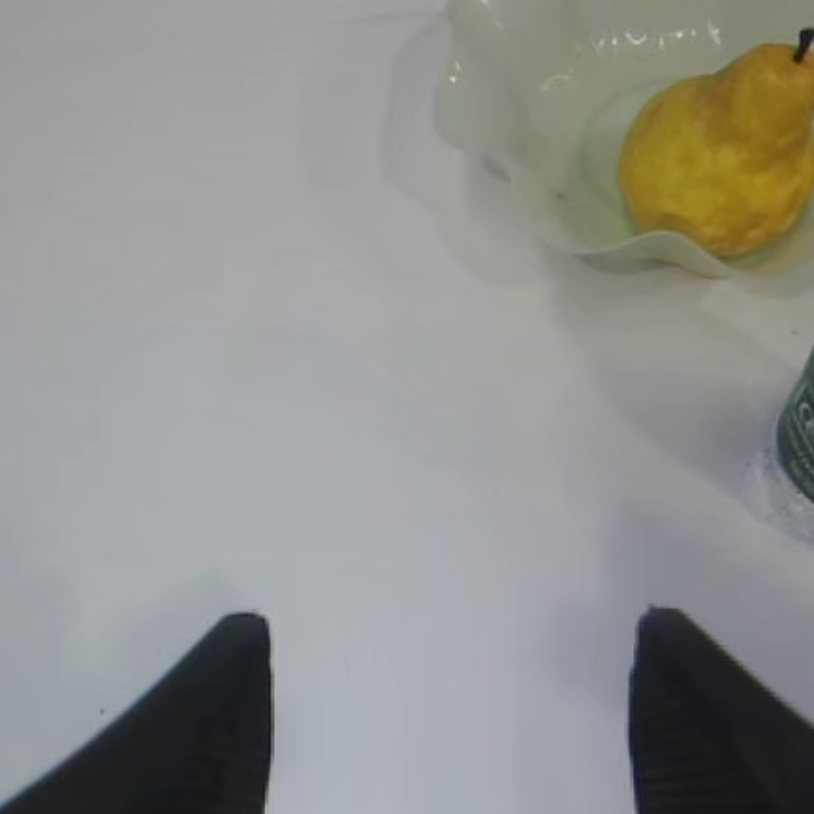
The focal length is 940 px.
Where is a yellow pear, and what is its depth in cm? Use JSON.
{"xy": [720, 162], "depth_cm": 34.1}
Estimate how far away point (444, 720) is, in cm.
31.1
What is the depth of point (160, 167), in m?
0.44
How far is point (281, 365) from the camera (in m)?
0.38
